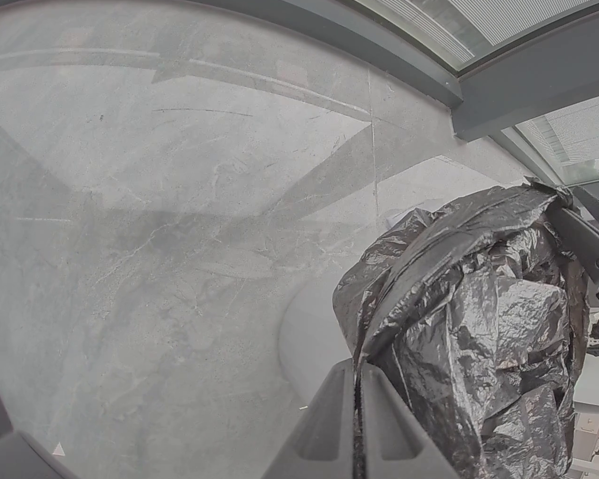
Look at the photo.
Give the depth of the point at column 159, row 263 relative to the camera. (Unit: centimeters)
=> about 24.1 cm
Give the depth of the point at column 235, row 157 relative to the camera. (Unit: centimeters)
=> about 27.3 cm
Give the depth of the point at column 424, row 69 relative to the camera. (Unit: centimeters)
=> about 36.4 cm
